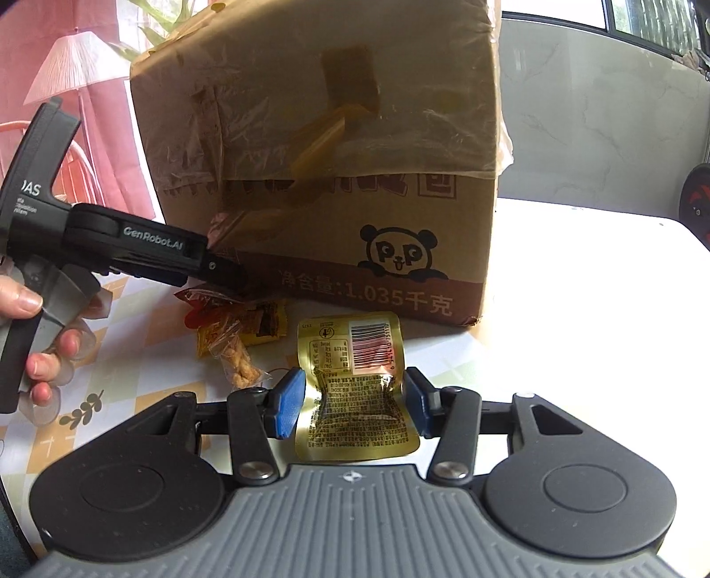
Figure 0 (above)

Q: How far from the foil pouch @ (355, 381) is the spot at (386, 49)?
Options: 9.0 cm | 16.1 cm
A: 16.1 cm
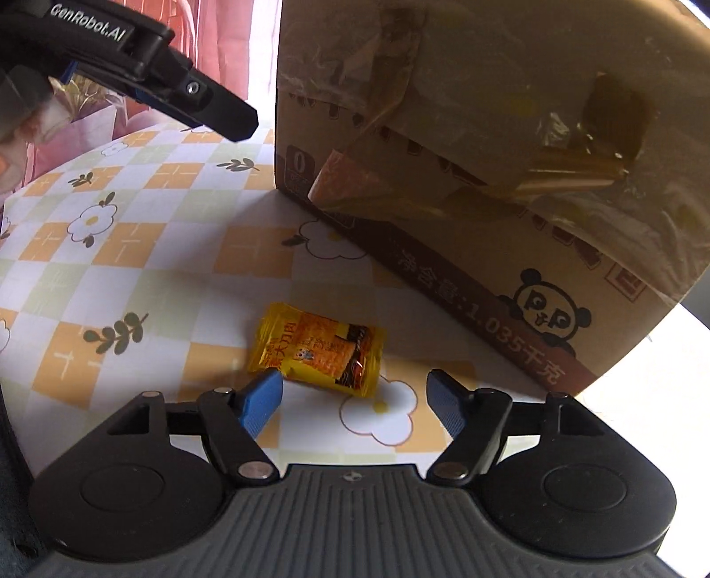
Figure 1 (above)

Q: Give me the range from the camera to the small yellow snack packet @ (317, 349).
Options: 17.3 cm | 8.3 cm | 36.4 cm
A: 17.3 cm
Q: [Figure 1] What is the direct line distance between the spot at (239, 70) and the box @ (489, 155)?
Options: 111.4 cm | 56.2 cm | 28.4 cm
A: 56.2 cm
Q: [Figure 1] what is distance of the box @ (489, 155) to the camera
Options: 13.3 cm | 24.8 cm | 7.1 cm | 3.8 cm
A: 13.3 cm
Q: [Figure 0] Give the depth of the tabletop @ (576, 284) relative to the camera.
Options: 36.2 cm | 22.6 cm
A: 22.6 cm
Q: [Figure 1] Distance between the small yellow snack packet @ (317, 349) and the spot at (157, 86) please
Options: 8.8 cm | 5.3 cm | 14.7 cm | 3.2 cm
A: 14.7 cm
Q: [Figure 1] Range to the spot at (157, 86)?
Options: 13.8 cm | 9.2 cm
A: 9.2 cm
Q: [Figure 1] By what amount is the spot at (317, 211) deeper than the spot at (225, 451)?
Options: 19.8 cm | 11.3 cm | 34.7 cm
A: 19.8 cm
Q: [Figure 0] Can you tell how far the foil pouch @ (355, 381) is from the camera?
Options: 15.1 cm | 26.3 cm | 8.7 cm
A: 15.1 cm
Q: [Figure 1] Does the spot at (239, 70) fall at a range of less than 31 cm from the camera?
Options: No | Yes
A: No
